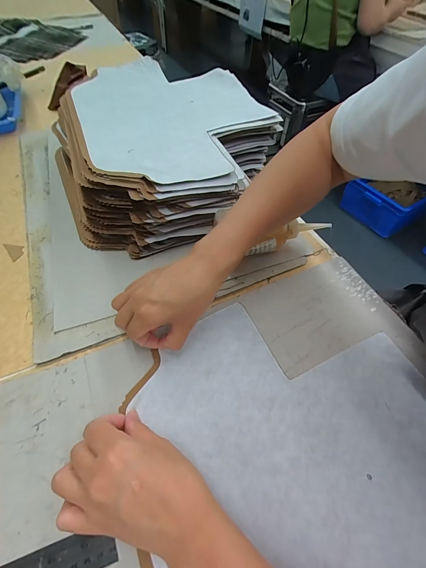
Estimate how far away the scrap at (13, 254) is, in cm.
41.3
